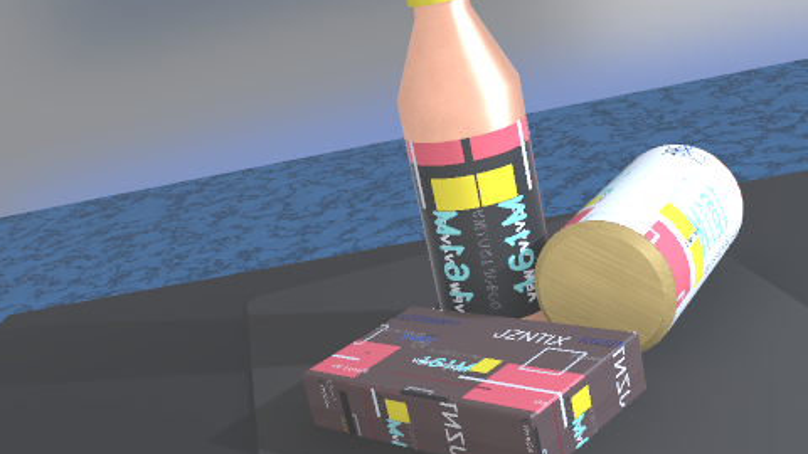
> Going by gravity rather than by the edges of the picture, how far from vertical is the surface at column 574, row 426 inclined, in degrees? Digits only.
0
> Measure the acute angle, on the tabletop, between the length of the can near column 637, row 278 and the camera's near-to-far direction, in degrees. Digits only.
33
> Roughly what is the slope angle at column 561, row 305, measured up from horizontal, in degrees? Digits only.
90
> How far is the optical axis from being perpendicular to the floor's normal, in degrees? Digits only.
16
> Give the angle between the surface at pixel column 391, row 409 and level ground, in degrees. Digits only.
90
